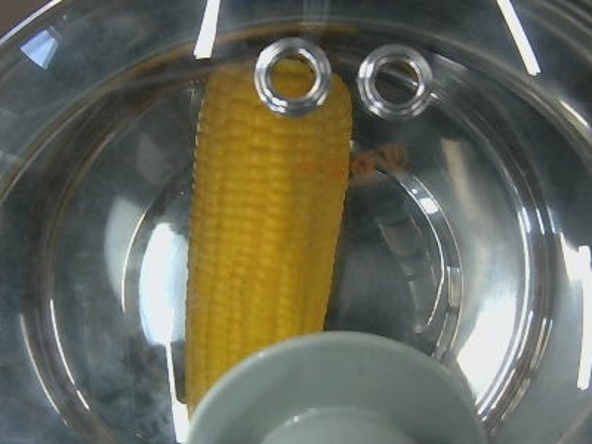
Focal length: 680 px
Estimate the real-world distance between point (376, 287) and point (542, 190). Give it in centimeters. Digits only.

7.8

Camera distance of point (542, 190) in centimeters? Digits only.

24.0

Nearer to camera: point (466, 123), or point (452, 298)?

point (466, 123)

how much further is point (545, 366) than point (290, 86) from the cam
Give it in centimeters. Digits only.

5.6

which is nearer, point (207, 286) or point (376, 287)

point (207, 286)

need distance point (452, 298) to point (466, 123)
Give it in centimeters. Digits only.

7.7

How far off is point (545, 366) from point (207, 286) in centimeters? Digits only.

13.2

